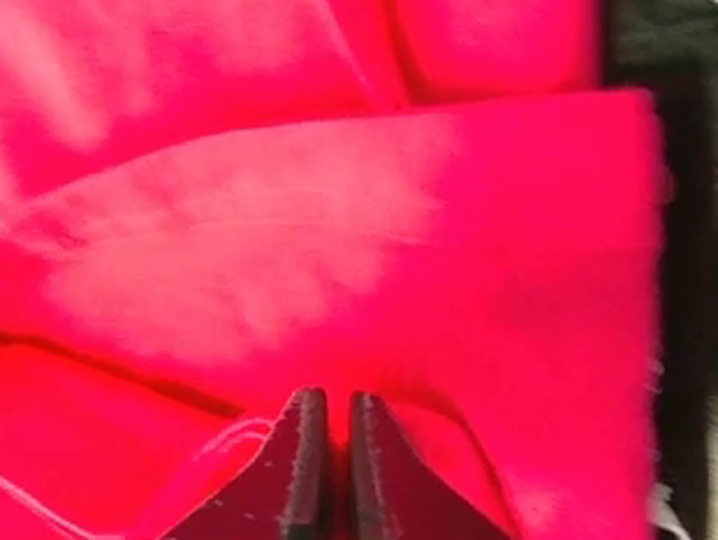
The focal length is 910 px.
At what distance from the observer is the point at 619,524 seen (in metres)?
0.145

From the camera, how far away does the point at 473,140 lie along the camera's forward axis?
14.3 centimetres

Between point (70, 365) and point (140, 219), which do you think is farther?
point (70, 365)

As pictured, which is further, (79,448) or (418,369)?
(79,448)

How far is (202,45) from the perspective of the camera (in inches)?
6.82

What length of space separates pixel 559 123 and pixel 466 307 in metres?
0.034

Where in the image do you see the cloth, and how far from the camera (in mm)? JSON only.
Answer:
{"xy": [272, 77], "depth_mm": 169}

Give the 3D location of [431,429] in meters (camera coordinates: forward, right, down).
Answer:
(0.161, 0.013, 0.028)

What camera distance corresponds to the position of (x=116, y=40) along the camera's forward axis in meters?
0.180

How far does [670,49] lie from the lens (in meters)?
0.138

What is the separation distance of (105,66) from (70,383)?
0.072 m

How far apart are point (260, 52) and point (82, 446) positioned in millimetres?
93

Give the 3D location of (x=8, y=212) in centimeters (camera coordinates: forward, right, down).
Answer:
(19.8, -7.7, -1.3)

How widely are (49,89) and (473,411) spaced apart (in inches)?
4.31

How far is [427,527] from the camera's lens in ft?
0.291

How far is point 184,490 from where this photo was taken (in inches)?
7.25

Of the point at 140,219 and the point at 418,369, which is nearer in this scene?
the point at 418,369

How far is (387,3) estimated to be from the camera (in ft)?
0.508
